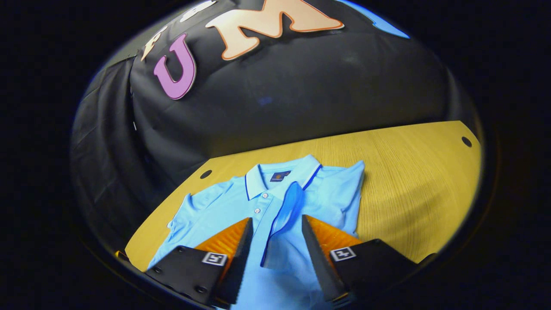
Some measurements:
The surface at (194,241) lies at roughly 18.2 cm from the camera.
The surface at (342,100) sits 30.0 cm from the camera.
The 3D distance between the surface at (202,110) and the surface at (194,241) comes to 45.3 cm.
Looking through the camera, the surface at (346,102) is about 29.9 cm away.
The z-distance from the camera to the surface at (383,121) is 29.2 cm.
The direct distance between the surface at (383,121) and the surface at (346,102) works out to 13.2 cm.
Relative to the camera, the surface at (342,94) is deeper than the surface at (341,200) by 12.4 cm.
